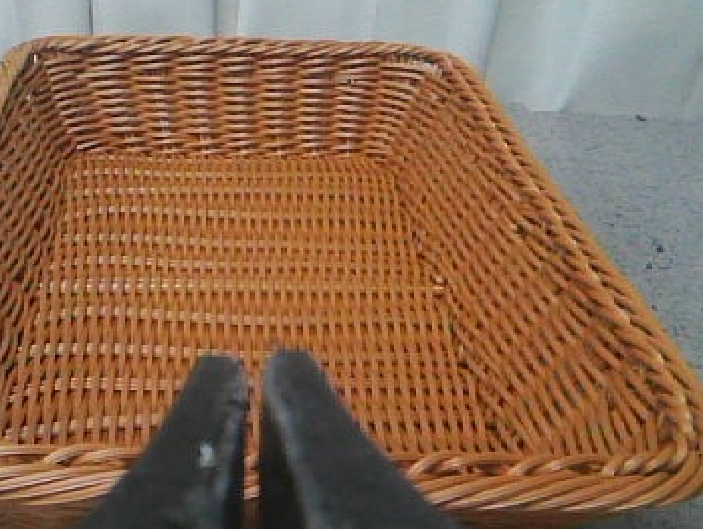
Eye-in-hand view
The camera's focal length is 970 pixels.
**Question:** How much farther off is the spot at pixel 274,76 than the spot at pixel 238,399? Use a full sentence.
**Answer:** The front-to-back separation from the spot at pixel 238,399 back to the spot at pixel 274,76 is 420 mm.

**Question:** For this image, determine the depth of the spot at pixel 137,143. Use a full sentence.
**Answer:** In this image, the depth of the spot at pixel 137,143 is roughly 514 mm.

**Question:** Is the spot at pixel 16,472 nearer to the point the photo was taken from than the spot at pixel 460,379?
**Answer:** Yep

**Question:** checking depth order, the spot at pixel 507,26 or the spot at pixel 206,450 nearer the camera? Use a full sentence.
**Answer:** Of the spot at pixel 507,26 and the spot at pixel 206,450, the camera is closer to the spot at pixel 206,450.

